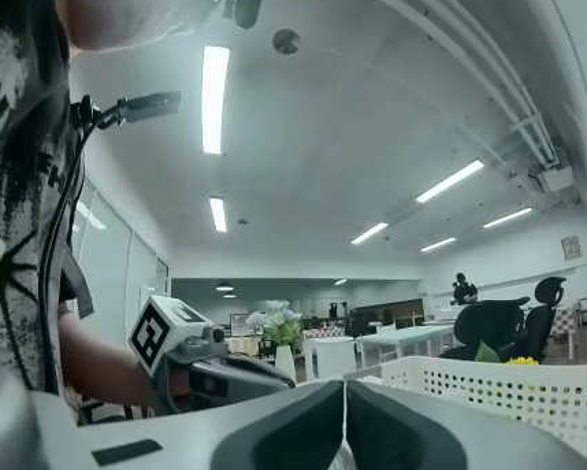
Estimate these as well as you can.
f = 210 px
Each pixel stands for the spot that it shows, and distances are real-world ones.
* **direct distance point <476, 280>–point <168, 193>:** 8.33 metres
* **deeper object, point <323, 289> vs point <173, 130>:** Point <323, 289>
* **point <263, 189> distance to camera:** 4.57 metres
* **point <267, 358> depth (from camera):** 4.33 metres
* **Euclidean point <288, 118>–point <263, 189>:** 1.84 metres
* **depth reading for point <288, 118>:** 2.96 metres
